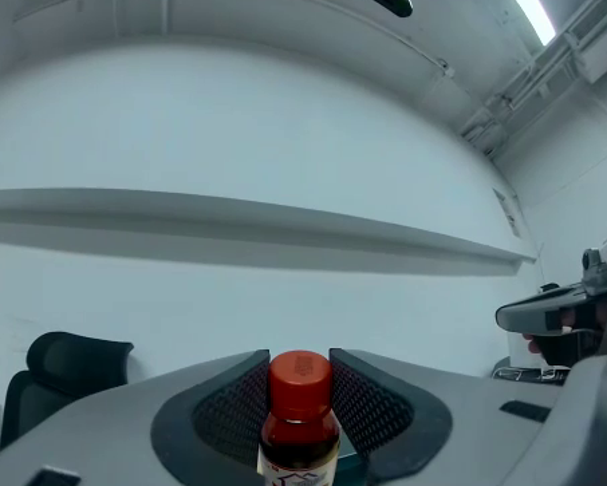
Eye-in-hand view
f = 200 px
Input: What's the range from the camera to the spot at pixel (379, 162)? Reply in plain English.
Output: The spot at pixel (379, 162) sits about 935 millimeters away.
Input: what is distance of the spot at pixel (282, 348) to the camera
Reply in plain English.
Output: Depth: 595 millimeters.
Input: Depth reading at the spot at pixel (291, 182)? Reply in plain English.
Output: I'd say 675 millimeters.
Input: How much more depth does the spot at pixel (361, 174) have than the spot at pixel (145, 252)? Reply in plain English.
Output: I'd say 260 millimeters.
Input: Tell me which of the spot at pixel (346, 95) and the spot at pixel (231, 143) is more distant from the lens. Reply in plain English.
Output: It's the spot at pixel (346, 95).
